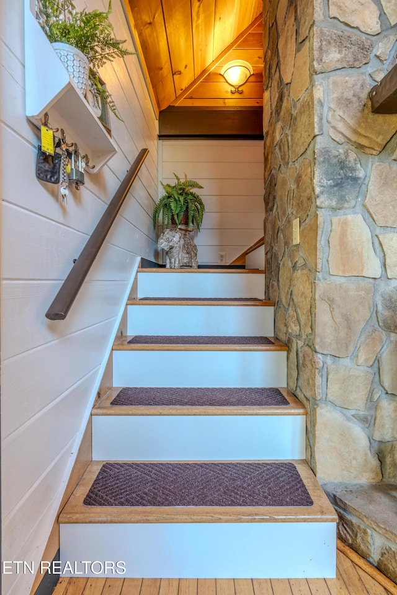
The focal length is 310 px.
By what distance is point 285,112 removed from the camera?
1.64 meters

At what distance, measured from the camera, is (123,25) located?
187cm

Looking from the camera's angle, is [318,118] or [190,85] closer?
[318,118]

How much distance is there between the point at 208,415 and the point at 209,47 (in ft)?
11.0

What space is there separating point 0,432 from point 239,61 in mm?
3583

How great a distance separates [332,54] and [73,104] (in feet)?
3.41

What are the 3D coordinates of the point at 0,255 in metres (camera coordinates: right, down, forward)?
(-0.48, -0.10, 0.74)

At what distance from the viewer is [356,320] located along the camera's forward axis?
1.23 meters

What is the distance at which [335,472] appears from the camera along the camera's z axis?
121 centimetres

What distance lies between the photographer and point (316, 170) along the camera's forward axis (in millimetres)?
1236

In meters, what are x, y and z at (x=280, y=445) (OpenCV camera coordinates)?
(0.35, 0.63, 1.30)

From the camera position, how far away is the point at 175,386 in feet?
5.12

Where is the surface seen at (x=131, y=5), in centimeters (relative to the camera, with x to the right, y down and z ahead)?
(-45, -196, 205)

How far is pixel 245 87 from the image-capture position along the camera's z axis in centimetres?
319

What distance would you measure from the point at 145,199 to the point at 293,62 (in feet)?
4.80

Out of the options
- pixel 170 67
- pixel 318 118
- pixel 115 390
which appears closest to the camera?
pixel 318 118

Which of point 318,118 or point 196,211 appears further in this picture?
point 196,211

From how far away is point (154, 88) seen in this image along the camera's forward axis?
9.29 ft

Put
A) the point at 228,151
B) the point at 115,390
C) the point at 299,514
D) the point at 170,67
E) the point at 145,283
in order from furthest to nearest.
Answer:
the point at 228,151
the point at 170,67
the point at 145,283
the point at 115,390
the point at 299,514

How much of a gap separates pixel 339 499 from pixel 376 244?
992 mm

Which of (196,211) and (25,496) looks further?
(196,211)

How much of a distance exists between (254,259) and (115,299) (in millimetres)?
1522

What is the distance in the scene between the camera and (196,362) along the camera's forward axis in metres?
1.55
